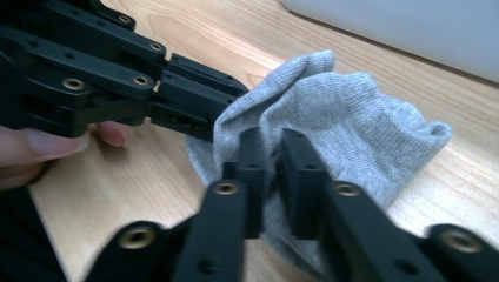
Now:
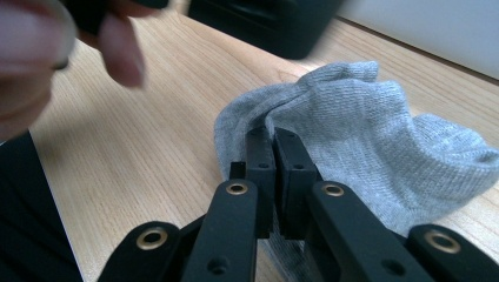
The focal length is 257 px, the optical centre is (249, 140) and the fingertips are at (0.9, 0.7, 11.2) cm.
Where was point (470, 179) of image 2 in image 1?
[434, 150]
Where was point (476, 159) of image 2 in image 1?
[431, 132]
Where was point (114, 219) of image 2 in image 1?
[99, 229]
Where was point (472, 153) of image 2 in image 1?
[429, 127]
